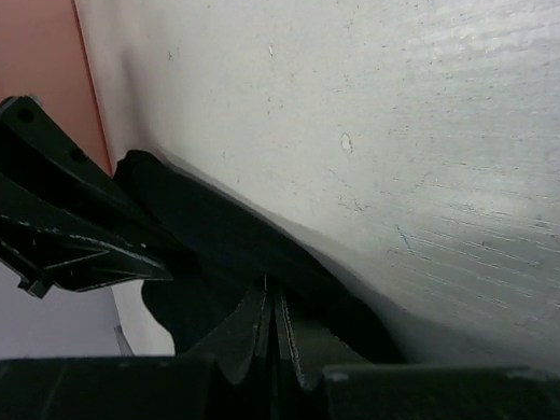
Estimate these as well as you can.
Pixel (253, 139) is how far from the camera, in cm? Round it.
15
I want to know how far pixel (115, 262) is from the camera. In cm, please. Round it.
23
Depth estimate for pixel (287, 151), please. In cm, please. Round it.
13
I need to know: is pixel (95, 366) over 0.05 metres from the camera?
No
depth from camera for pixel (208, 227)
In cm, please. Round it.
19
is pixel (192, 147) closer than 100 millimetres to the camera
No
